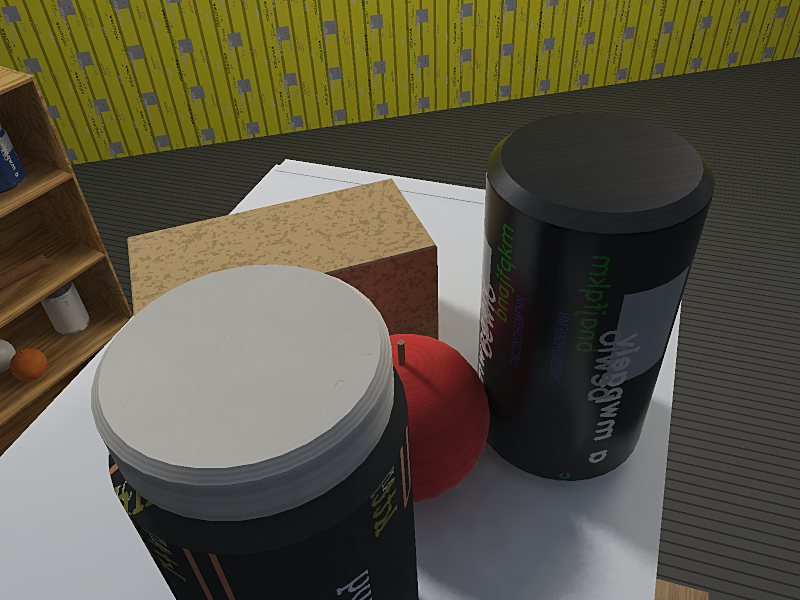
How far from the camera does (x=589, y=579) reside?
232 mm

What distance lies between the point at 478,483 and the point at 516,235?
4.33 inches

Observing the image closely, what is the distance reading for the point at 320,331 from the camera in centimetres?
13.6

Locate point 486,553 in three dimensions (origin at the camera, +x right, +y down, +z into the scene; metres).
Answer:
(0.030, 0.089, 0.241)

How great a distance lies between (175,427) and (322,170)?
1.107 feet

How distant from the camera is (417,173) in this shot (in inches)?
100.62

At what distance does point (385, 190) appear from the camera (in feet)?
1.005

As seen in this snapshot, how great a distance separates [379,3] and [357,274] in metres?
2.576

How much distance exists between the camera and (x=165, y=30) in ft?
8.141

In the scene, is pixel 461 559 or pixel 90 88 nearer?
pixel 461 559

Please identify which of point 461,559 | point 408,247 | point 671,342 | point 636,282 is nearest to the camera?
point 636,282

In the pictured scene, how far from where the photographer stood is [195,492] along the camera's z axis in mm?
115

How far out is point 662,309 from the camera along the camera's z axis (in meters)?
0.206

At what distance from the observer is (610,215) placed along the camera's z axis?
7.14 inches

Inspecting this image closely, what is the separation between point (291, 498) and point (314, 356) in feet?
0.088

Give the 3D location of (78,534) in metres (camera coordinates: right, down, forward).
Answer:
(-0.119, 0.087, 0.253)

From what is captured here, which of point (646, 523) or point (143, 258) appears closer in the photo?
point (646, 523)
